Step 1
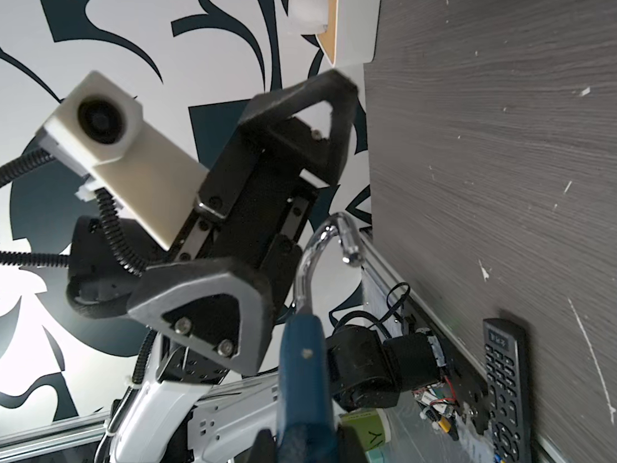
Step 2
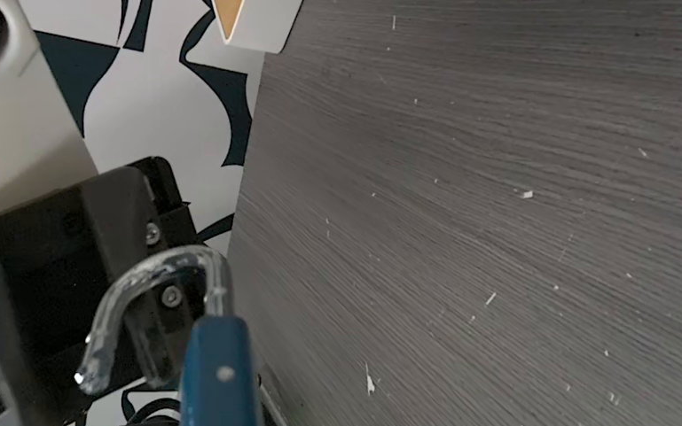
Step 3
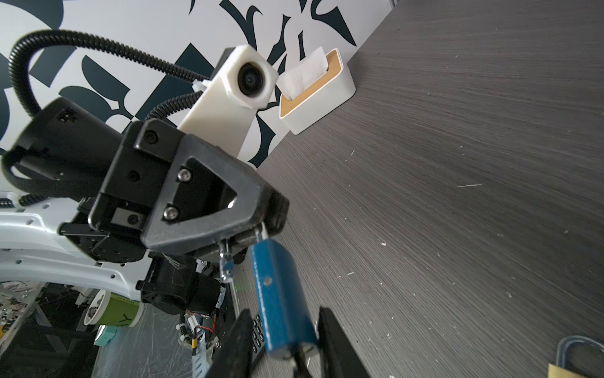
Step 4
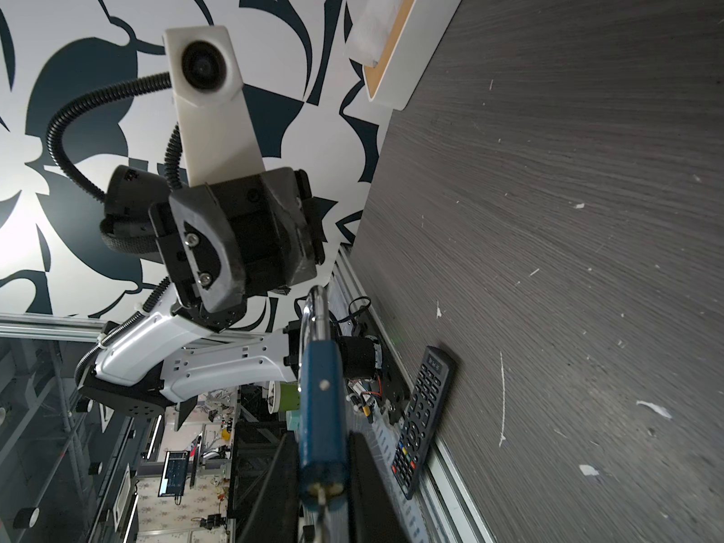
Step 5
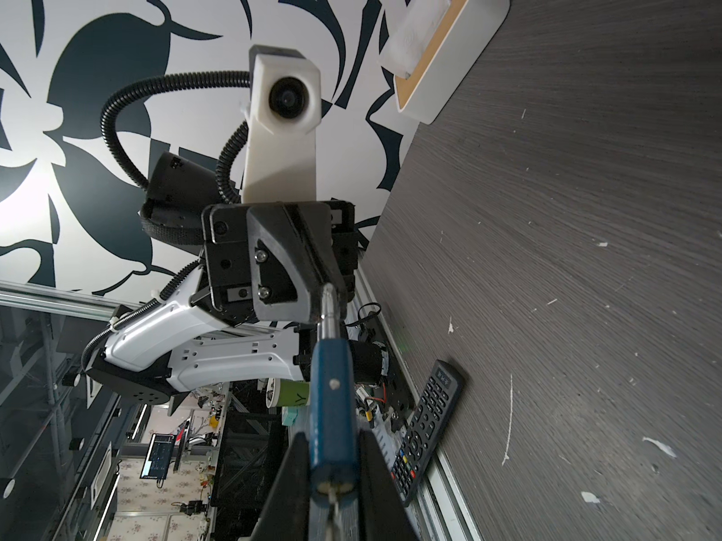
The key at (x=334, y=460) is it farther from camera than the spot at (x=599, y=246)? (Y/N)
N

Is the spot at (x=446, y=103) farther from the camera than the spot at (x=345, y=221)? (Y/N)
Y

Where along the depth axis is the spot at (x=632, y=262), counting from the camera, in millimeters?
about 242 mm

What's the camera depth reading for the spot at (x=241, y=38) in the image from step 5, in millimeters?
about 500 mm

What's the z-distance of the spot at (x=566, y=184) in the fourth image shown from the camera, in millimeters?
about 269 mm

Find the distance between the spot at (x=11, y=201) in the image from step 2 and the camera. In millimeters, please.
about 174 mm

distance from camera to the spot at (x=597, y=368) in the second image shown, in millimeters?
about 295 mm

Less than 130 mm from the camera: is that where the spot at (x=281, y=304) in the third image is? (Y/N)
Y

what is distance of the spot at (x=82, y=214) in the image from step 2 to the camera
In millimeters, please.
about 181 mm

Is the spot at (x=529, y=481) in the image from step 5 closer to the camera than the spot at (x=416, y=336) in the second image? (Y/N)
Y

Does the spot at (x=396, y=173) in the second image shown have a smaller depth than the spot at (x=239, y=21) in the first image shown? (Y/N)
Y

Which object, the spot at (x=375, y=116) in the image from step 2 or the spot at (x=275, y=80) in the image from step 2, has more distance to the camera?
the spot at (x=275, y=80) in the image from step 2

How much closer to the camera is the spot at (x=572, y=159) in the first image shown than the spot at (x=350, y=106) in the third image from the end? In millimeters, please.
255 mm

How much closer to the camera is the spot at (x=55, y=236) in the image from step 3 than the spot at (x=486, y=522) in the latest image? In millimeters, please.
77 mm

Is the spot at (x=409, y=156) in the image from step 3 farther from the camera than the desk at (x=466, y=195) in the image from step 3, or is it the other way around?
the spot at (x=409, y=156) in the image from step 3

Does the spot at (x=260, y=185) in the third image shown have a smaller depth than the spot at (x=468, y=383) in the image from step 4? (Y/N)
Y

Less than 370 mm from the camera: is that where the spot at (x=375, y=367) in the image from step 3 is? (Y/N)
Y

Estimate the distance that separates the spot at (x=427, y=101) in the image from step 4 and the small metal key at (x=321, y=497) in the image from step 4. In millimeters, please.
about 503 mm

